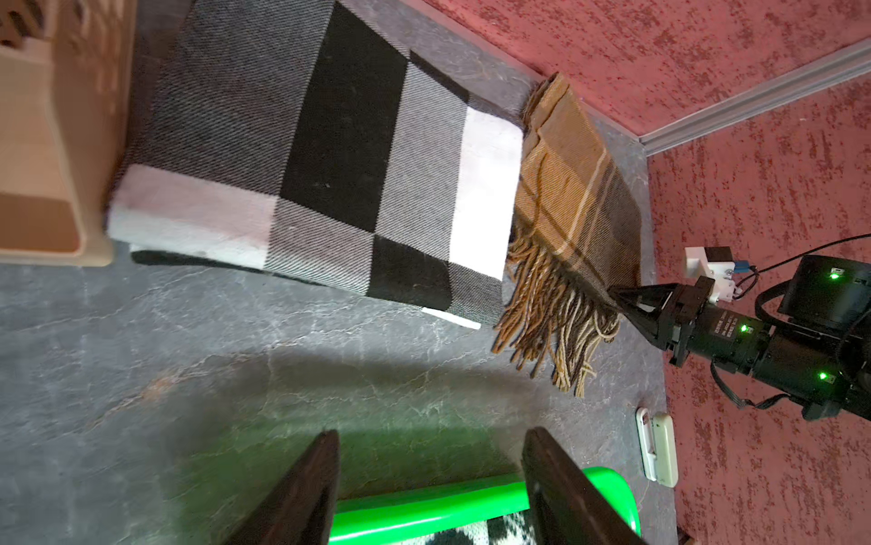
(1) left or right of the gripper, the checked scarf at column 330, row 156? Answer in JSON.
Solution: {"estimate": "left"}
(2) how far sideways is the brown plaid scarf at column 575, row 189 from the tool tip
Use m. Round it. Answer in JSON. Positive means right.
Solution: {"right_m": 0.19}
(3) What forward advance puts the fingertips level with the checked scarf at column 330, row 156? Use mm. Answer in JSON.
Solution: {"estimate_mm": 192}
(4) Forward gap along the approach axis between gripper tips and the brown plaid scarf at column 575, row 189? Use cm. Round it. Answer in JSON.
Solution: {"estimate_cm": 35}
